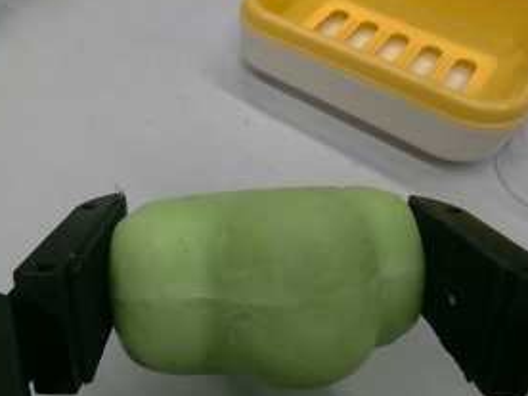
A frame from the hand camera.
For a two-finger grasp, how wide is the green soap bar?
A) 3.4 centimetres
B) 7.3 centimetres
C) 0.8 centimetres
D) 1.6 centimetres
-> A
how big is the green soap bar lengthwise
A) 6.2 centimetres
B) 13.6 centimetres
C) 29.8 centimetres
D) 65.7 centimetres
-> A
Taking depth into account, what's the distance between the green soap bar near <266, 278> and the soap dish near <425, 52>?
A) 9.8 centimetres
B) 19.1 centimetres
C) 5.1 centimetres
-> B
